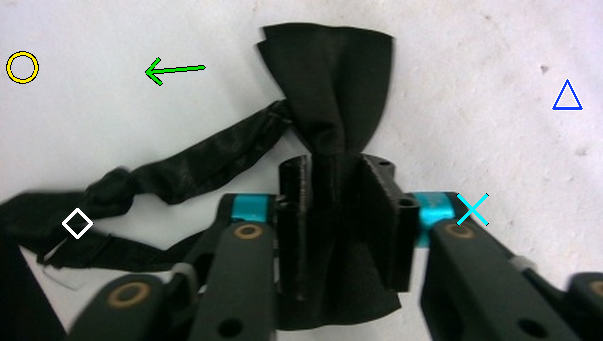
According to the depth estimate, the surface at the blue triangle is 110 millimeters from the camera.
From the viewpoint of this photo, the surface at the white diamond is 113 millimeters away.
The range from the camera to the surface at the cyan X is 109 millimeters.
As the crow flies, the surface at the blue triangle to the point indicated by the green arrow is 155 millimeters.
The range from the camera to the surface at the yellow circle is 119 millimeters.
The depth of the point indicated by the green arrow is 117 millimeters.
